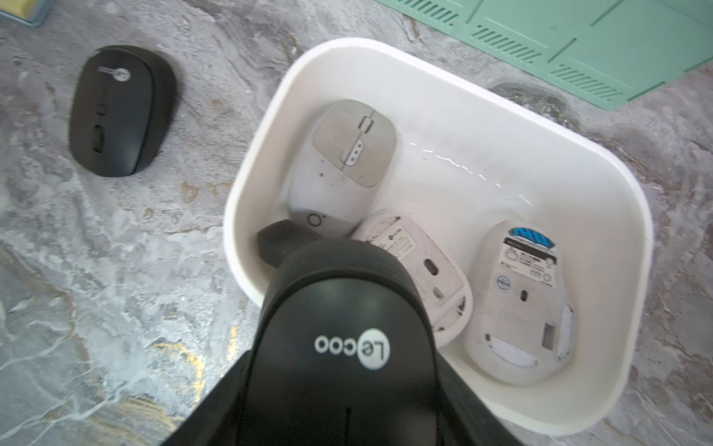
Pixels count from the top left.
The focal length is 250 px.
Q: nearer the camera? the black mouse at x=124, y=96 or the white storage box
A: The black mouse.
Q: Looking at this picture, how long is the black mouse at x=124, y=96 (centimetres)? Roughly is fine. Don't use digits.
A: Nine centimetres.
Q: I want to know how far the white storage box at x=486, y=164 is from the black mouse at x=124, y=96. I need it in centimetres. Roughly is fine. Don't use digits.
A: Twenty-nine centimetres.
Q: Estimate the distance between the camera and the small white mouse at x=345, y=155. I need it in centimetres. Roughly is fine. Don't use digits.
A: Seventeen centimetres.
